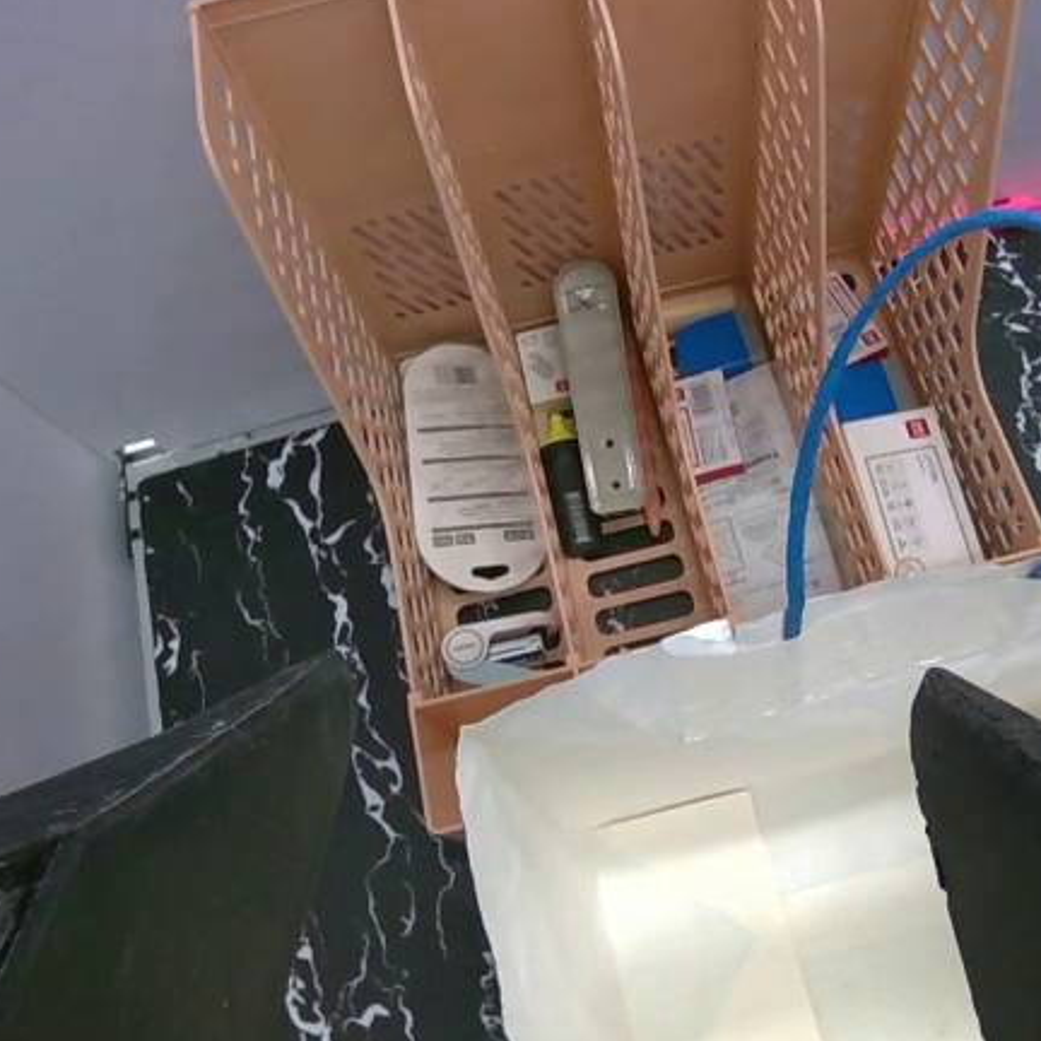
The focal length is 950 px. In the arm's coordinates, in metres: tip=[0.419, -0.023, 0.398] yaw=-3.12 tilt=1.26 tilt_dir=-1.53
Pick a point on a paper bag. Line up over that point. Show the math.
Paper bag: at (712, 900)
Where the gripper would land: (676, 877)
Offset right in the image ≈ 0.018 m
Offset up in the image ≈ -0.011 m
Image right, in the arm's axes = (cos(yaw), sin(yaw)) = (cos(-3.12), sin(-3.12)) = (-1.000, -0.022)
Image up, in the arm's axes = (-sin(yaw), cos(yaw)) = (0.022, -1.000)
Move = offset right × image right + offset up × image up = 0.018 × (-1.000, -0.022) + (-0.011) × (0.022, -1.000) = (-0.018, 0.011) m
Target = tip + move = (0.419, -0.023) + (-0.018, 0.011) = (0.401, -0.012) m
Distance to move = √((-0.018)² + 0.011²) = 0.021 m
Lined up before the move (within 0.02 m)? 0.021 ≥ 0.02, so no
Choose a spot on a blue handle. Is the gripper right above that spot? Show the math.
Blue handle: at (989, 220)
Where the gripper would land: (676, 877)
Offset right in the image ≈ 0.076 m
Offset up in the image ≈ 0.109 m
Image right, in the arm's axes = (cos(yaw), sin(yaw)) = (cos(-3.12), sin(-3.12)) = (-1.000, -0.022)
Image up, in the arm's axes = (-sin(yaw), cos(yaw)) = (0.022, -1.000)
Move = offset right × image right + offset up × image up = 0.076 × (-1.000, -0.022) + 0.109 × (0.022, -1.000) = (-0.074, -0.111) m
Target = tip + move = (0.419, -0.023) + (-0.074, -0.111) = (0.345, -0.134) m
Distance to move = √((-0.074)² + (-0.111)²) = 0.133 m
Lined up (within 0.02 m)? 0.133 ≥ 0.02, so no
